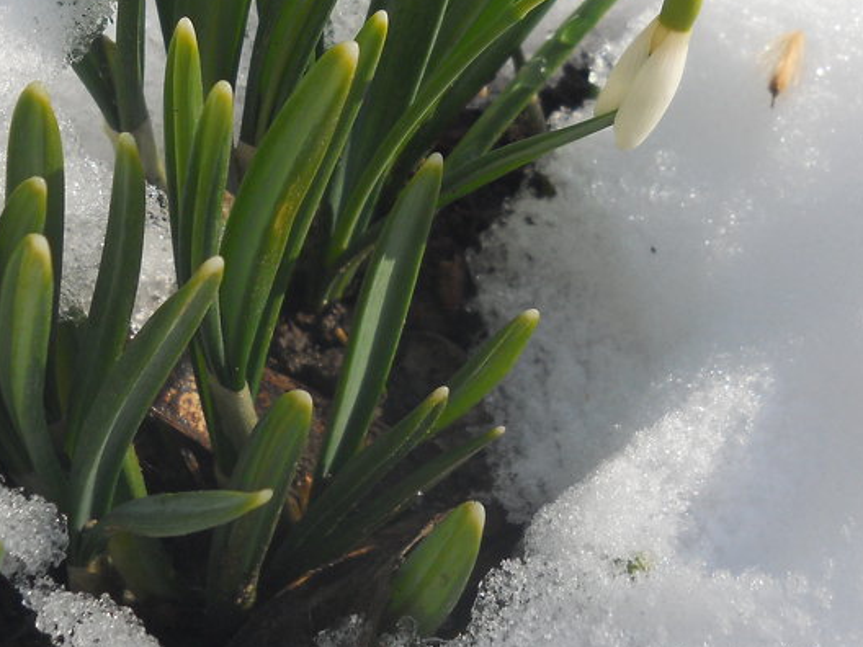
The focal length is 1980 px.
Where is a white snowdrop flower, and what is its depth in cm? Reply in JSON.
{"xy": [651, 66], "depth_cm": 24.6}
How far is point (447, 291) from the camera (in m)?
0.30
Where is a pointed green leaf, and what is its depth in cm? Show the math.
Pixel: (275, 209)
Endpoints: (223, 379), (330, 48)
Apparent span = sqrt((330 - 223)^2 + (379 - 48)^2) = 348 px
Real span ≈ 4.0 cm
Depth = focal length * real span / apparent span = 1980 * 4.0 / 348 = 22.8 cm
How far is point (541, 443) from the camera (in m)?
0.29
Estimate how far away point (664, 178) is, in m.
0.30
